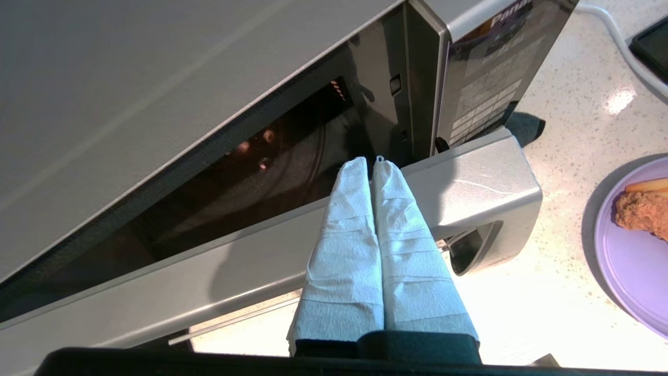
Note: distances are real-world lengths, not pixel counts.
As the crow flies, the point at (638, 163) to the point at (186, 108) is 46 cm.
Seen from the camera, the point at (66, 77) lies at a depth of 20 cm.
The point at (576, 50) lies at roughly 40 cm from the camera.
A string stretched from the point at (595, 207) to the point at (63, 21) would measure 51 cm.
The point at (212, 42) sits 17 cm from the camera.
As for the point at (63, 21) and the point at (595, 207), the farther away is the point at (595, 207).
